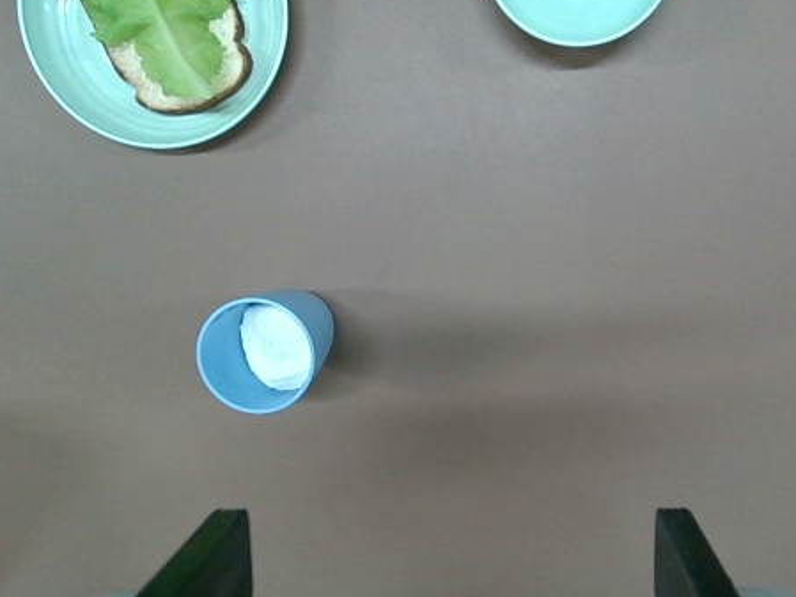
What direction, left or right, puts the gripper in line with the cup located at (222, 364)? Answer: Left
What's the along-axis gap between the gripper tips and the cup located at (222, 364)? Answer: 32.4 centimeters
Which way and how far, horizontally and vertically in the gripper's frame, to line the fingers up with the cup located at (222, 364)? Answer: Left 18.8 centimeters, down 3.8 centimeters
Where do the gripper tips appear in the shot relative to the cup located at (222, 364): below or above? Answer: Below
